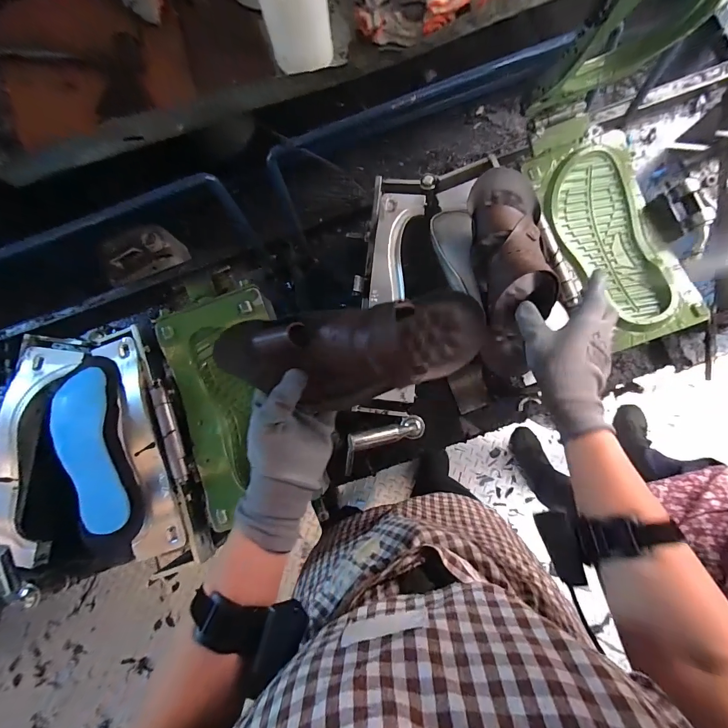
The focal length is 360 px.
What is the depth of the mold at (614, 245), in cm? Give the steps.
Edge pixels: (552, 154), (647, 342)
Actual size ≈ 32.2 cm
Size in pixels = sqrt((647 - 552)^2 + (342 - 154)^2) = 211 px
Distance from the camera = focal length * actual size / size in pixels = 360 * 32.2 / 211 = 54.9 cm
